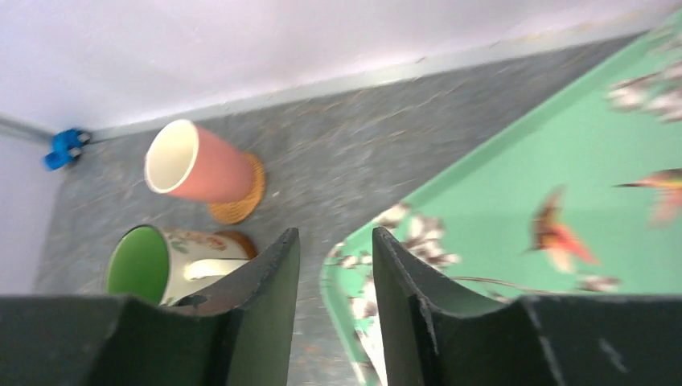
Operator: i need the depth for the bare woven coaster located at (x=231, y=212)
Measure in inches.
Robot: 17.9
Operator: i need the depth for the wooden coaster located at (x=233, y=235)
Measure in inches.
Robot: 17.1
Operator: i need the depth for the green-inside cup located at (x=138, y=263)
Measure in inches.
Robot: 14.6
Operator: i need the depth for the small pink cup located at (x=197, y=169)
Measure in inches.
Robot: 14.1
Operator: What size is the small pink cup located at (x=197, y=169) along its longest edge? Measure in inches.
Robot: 4.7
